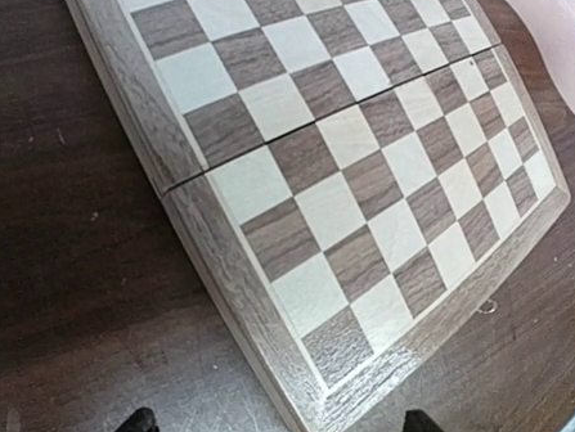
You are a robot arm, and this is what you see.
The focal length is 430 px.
How far into the scene is the spot at (207, 277), counting from the camera? Round it.
19 cm.
What's the distance to the spot at (272, 176) from the camera position? Round it.
20 cm.
Tell me how far into the scene the spot at (351, 406) sits, measured from the camera. Round it.
20 cm.
Is the spot at (548, 99) set back farther from the camera than the spot at (386, 189)? True or false?
True.
Quick check: how far is the spot at (207, 277) from the spot at (386, 189)? Round it.
11 cm.
What's the camera depth reading for the spot at (61, 4)? Round it.
19 cm.
is the spot at (205, 295) closer than 10 cm to the camera
True or false?
False.
